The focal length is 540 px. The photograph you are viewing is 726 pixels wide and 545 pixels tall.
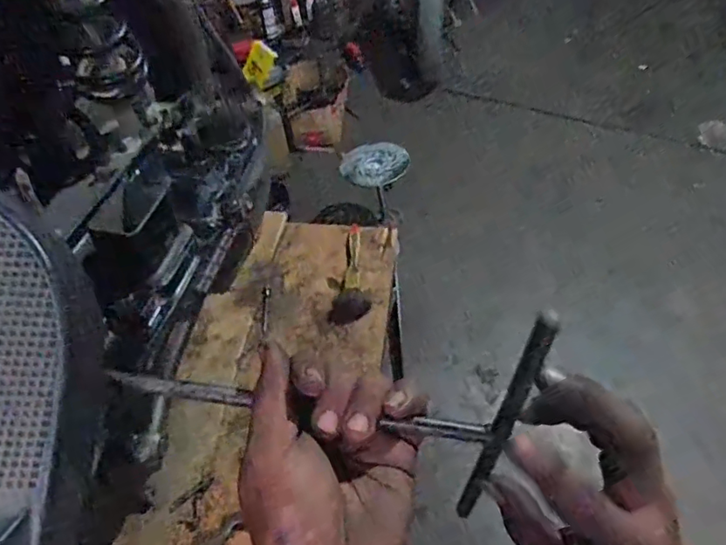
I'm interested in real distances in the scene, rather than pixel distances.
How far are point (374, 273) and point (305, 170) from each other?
1.33 m

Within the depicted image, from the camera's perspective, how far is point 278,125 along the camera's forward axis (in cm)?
182.8

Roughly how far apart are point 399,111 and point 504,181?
0.55 meters

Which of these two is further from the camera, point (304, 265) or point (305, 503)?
point (304, 265)

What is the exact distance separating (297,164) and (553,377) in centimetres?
182.5

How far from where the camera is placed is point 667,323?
1455mm

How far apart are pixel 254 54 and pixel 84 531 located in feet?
6.25

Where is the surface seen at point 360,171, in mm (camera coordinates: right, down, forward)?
(-7, -304, 1638)

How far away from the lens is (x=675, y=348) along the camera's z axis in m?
1.45

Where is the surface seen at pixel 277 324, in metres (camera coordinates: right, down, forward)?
(-0.119, 0.072, 0.750)

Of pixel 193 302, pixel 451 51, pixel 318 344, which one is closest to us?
pixel 193 302

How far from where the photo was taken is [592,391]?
0.861ft

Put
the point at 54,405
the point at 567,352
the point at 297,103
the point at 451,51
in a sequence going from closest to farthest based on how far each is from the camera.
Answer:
the point at 54,405
the point at 567,352
the point at 297,103
the point at 451,51

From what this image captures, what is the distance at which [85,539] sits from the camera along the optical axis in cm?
54.7

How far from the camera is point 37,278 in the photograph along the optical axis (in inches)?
8.81

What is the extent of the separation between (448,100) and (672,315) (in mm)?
1289

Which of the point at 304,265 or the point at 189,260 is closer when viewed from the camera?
the point at 189,260

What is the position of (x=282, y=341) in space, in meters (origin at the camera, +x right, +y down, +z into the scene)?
(-0.110, 0.093, 0.736)

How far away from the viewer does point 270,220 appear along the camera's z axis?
2.763 ft

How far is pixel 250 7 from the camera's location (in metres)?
2.33

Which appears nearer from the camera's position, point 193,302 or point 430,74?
point 193,302

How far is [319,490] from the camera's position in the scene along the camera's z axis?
248 mm

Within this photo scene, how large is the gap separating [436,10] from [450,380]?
1307 mm
